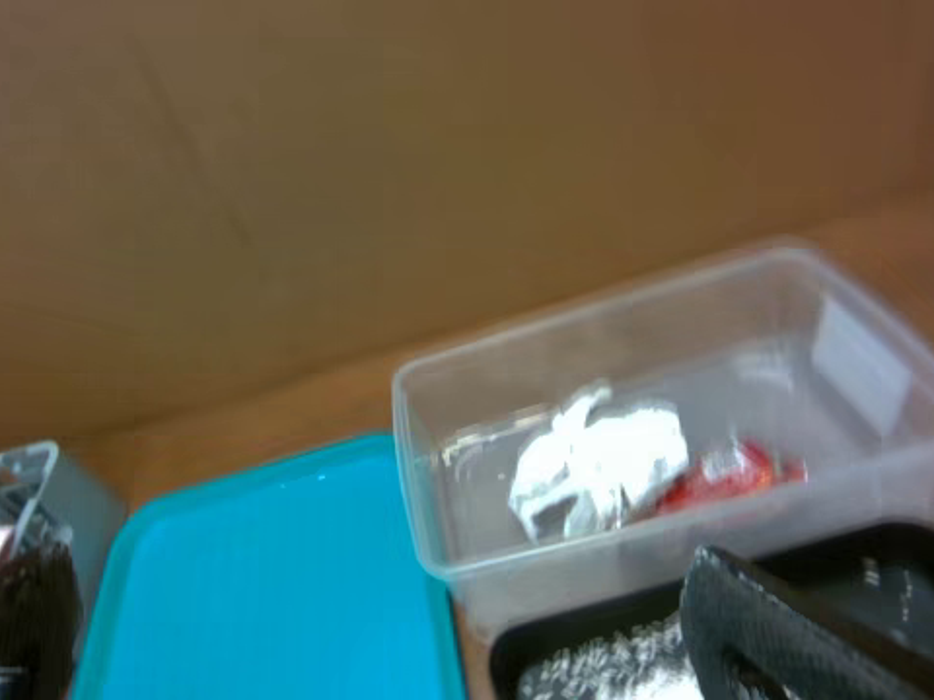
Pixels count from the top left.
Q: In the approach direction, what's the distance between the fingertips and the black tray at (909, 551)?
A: 21.0 cm
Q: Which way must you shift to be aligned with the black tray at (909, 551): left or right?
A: Right
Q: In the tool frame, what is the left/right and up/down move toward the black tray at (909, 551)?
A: 30.6 cm right, 18.6 cm down
